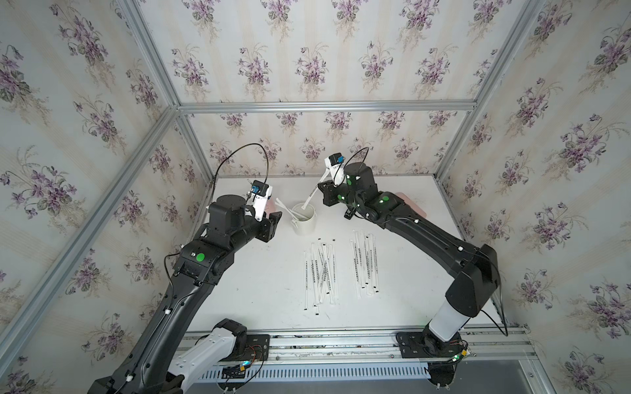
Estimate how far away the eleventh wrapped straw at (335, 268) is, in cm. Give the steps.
Physical size ≈ 22.3 cm
Opposite edges: (333, 239), (337, 296)
Size in pixels = √((337 − 333)² + (296 − 239)²) = 57 px
Focal length ≈ 240 px
Distance from the camera = focal length × physical size / size in pixels = 240 × 22.3 / 57 = 93.9 cm
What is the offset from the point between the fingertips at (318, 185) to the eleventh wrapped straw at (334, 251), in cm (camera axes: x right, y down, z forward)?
6.1, 25.6, 16.9
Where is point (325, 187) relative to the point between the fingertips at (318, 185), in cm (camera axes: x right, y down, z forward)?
1.8, 1.5, -10.7
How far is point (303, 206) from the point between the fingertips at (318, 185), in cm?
14.0
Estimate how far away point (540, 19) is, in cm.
72.5
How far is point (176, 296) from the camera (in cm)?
40.7
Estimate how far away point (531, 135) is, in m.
0.763
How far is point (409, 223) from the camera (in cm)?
52.7
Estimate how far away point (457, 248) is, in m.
0.474
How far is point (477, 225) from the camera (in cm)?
101.7
